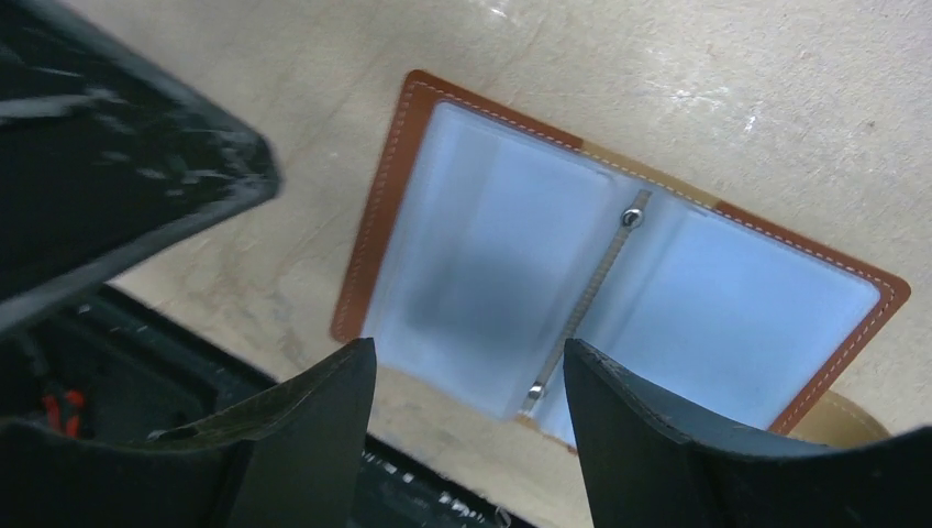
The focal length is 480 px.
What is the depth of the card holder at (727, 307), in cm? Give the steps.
Real size ≈ 16.2 cm
Edge pixels: (367, 206), (817, 396)
Apparent size = √((817 - 367)² + (396 - 206)²) = 488 px
Depth = focal length · real size / apparent size = 480 · 16.2 / 488 = 15.9 cm
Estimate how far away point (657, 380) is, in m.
0.16
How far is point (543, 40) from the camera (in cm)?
13.7
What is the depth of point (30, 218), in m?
0.06
